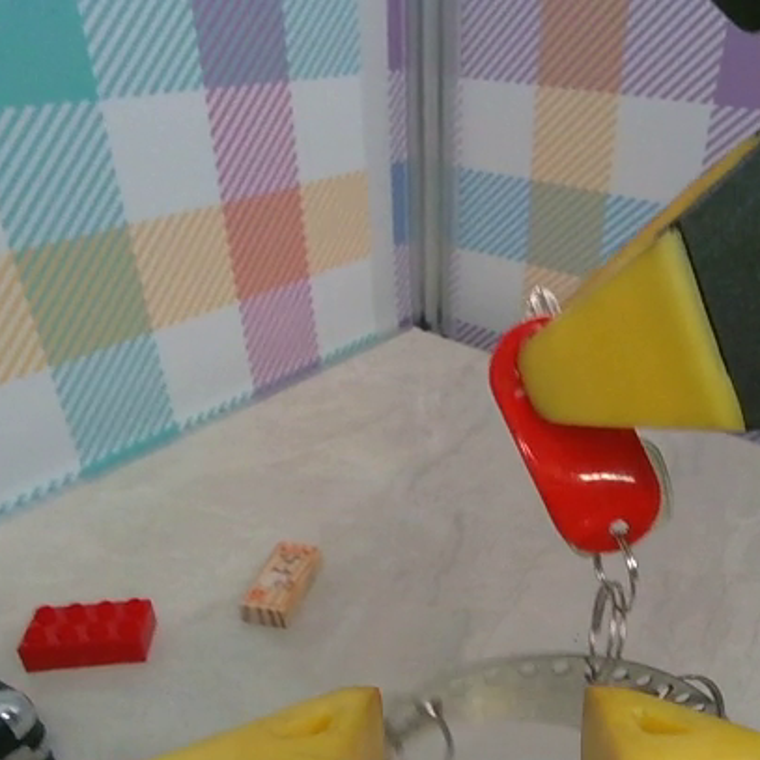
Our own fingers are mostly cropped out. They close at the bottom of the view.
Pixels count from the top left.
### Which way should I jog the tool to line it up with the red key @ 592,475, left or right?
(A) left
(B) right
B

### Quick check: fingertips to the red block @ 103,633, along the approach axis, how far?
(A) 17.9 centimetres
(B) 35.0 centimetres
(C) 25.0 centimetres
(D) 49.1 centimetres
C

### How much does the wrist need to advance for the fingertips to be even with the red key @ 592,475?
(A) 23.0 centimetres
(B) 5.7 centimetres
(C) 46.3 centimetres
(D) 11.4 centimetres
B

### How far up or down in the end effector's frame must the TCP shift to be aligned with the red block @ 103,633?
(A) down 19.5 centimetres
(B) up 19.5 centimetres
A

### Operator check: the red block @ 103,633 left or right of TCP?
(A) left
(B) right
A

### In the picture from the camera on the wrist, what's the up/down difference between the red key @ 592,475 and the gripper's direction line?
up 0.6 centimetres

